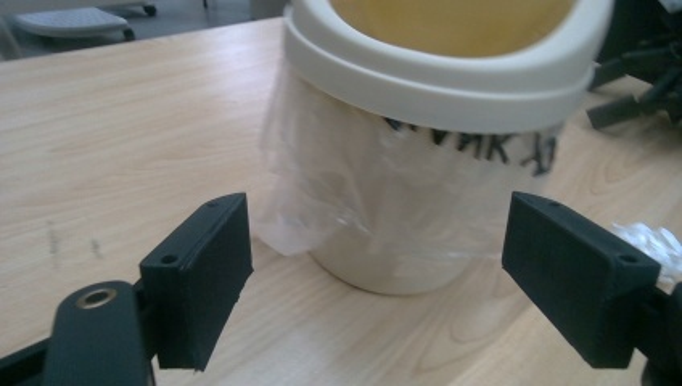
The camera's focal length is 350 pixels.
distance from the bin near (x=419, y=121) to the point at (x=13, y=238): 25 centimeters.
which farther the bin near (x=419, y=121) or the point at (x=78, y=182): The point at (x=78, y=182).
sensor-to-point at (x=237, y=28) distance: 48 centimeters.
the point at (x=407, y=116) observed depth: 12 centimeters.
